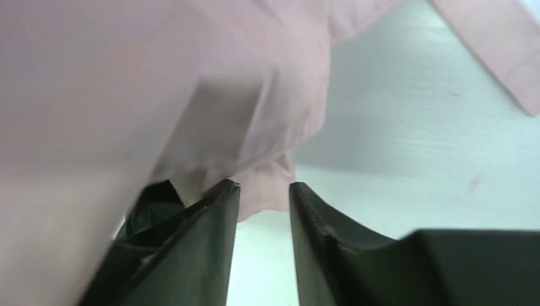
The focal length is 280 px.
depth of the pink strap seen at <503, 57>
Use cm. Around 15.8 centimeters
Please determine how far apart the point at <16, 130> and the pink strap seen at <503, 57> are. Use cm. Around 29.0 centimeters
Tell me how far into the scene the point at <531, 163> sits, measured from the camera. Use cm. Around 18.2 centimeters
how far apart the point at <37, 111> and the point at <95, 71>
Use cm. Around 4.3 centimeters
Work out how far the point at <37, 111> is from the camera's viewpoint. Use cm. Around 16.4 centimeters
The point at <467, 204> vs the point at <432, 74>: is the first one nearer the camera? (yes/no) No
